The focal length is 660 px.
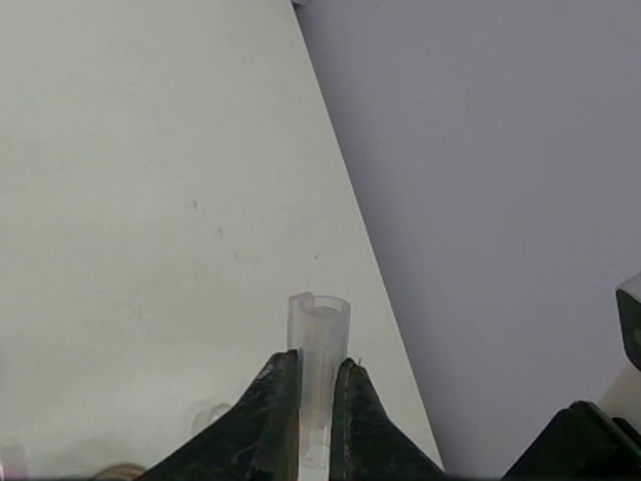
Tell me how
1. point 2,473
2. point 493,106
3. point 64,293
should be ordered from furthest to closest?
point 493,106, point 64,293, point 2,473

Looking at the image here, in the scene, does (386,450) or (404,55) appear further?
(404,55)

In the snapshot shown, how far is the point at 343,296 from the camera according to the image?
2.574 feet

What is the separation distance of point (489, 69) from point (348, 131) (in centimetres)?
21.5

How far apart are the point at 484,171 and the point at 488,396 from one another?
0.952 ft

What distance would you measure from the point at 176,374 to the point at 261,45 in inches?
17.79

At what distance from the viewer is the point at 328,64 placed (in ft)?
3.112

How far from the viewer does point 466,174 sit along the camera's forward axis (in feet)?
2.748

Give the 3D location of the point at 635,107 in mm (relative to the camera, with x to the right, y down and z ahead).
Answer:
(346, -146, 720)

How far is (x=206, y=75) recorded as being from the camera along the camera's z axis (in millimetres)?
733

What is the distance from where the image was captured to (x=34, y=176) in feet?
1.725

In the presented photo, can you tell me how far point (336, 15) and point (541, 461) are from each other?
0.821 meters

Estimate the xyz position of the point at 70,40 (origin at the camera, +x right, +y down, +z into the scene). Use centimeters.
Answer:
(-22.0, -17.5, 60.5)

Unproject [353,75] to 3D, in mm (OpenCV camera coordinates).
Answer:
(46, -225, 926)

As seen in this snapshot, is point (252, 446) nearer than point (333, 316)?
Yes

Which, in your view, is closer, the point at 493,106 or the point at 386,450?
the point at 386,450

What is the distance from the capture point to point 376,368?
0.786 m

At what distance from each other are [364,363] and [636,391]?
569 millimetres

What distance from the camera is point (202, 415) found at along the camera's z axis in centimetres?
56.1

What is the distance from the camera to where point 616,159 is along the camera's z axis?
73.3cm

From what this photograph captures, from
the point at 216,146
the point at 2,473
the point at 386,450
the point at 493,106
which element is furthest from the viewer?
the point at 493,106

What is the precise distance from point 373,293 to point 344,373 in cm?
71.5

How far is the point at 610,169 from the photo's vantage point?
0.739 meters
